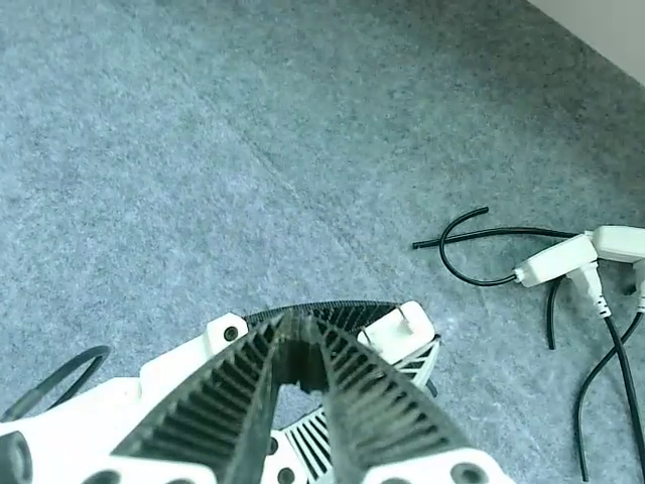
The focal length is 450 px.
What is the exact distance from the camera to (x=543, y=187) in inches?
14.97

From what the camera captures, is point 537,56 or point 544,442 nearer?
point 544,442

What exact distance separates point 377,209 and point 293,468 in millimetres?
254

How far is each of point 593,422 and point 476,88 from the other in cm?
28.8

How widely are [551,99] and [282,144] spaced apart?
0.802ft

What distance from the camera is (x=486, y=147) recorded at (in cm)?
39.3

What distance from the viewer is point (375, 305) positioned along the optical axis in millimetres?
174

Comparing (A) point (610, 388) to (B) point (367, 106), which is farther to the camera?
(B) point (367, 106)

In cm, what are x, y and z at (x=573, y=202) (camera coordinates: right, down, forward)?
(19.7, -3.4, 37.6)

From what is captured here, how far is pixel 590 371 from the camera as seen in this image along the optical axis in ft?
1.086

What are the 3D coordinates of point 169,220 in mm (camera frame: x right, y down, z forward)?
(-134, -18, 370)

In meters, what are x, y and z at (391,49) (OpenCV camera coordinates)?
(0.053, -0.181, 0.429)

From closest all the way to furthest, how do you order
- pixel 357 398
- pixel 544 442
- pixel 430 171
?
1. pixel 357 398
2. pixel 544 442
3. pixel 430 171

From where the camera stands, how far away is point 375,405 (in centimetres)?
9.0

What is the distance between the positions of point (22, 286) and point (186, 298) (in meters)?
0.128

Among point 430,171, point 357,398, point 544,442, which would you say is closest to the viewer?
point 357,398

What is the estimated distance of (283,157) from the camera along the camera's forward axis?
38.9 cm

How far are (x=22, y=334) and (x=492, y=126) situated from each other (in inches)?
16.23

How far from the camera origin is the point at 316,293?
0.349m

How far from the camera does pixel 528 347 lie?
336 millimetres

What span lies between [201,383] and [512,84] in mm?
411

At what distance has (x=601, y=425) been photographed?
31.9 centimetres

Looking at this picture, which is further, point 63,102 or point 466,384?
point 63,102
